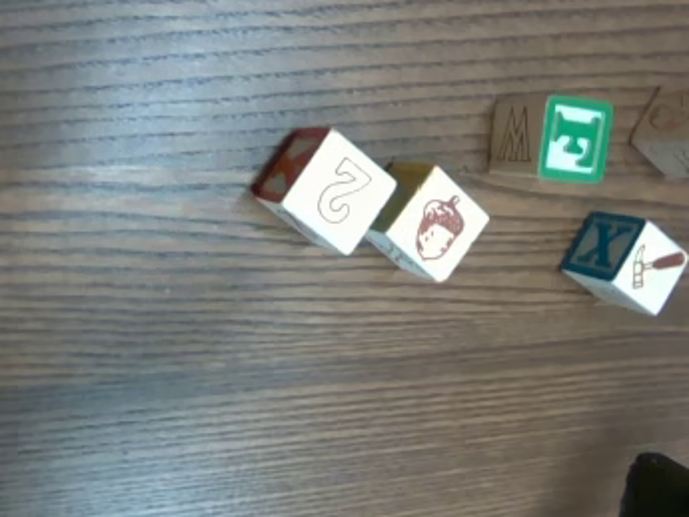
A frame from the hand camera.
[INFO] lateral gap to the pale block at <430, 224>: 2 in to the right
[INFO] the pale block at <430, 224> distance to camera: 9 in
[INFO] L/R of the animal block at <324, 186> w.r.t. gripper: Right
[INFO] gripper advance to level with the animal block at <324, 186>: 5 in
